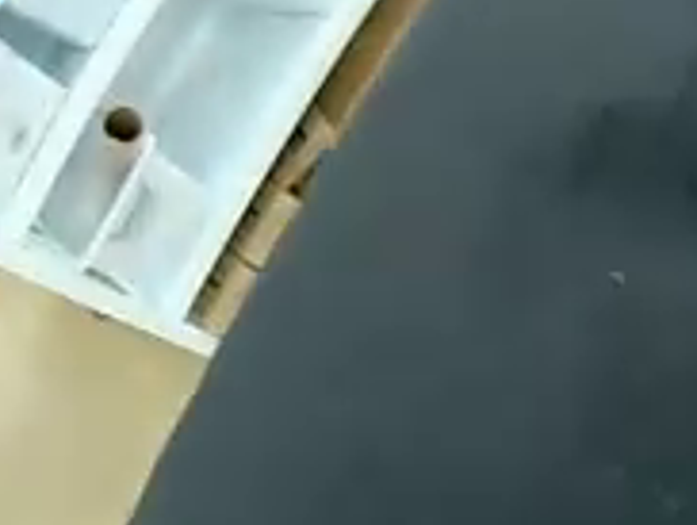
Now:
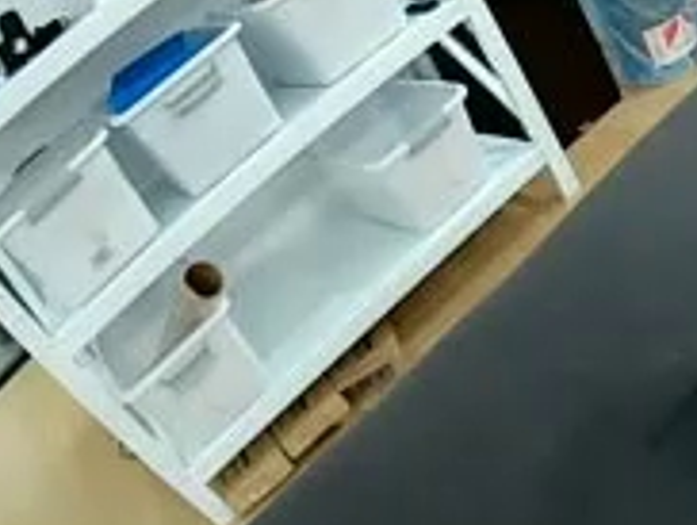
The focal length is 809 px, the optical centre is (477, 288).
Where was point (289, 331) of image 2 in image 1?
[221, 146]
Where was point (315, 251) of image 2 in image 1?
[226, 60]
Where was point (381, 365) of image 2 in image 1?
[318, 152]
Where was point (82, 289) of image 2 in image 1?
[9, 177]
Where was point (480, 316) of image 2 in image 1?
[382, 90]
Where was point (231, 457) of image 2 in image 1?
[200, 286]
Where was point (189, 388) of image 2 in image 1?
[140, 233]
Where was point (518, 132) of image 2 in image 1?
out of view
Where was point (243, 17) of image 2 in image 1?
out of view
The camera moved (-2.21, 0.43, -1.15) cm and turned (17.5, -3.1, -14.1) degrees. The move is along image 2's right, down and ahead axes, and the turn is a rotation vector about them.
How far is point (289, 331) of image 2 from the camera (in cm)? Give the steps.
In image 1: (221, 146)
Lens distortion: too large to triangulate
Depth by eye: about 171.4 cm
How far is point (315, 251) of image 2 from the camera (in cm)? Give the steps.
In image 1: (226, 60)
Lens distortion: too large to triangulate
Depth by eye: about 189.9 cm
